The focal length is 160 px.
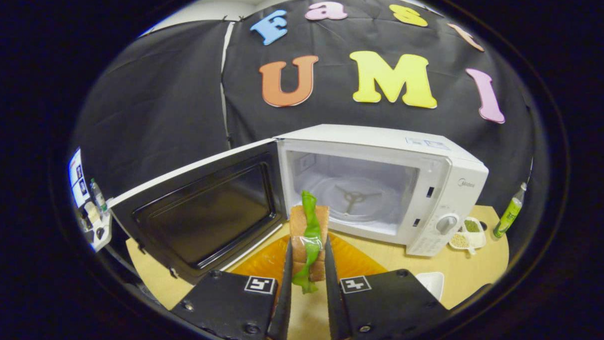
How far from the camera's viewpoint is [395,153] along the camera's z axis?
0.770 feet

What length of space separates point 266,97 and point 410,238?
0.79m

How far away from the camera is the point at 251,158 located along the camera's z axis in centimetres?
31.2

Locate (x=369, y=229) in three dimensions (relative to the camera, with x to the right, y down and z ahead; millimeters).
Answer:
(152, 152, 315)

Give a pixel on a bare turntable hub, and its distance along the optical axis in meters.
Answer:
(353,195), 0.449 meters

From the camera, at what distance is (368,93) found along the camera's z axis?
0.52 m

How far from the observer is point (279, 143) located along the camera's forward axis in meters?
0.36

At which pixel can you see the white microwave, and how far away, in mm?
(431, 164), 194 mm

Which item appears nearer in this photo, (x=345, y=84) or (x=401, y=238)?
(x=401, y=238)

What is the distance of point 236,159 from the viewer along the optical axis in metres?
0.28

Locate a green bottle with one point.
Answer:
[509, 214]

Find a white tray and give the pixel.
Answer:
[431, 283]

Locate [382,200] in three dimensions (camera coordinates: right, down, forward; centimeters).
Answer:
(22.9, 9.6, 40.5)

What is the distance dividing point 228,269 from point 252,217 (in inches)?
6.02

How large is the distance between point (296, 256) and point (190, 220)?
0.678 ft

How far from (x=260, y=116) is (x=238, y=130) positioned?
0.20m

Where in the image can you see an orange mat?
(357, 262)

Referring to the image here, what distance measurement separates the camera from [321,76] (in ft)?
1.83

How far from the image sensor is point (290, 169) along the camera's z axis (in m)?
0.40

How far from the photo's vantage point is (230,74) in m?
0.66

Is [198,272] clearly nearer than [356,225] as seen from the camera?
Yes

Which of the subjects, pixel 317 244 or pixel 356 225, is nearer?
pixel 317 244
